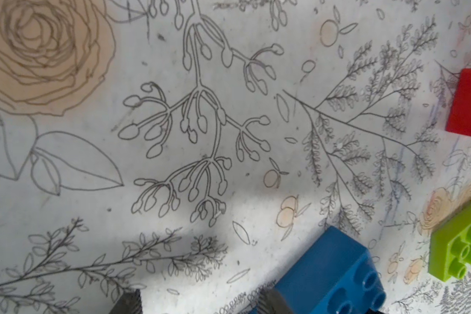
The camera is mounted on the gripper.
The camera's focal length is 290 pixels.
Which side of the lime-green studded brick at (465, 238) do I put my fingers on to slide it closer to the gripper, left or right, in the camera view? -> Right
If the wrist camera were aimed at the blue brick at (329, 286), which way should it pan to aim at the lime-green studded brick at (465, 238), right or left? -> Right
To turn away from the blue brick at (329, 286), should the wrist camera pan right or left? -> Left
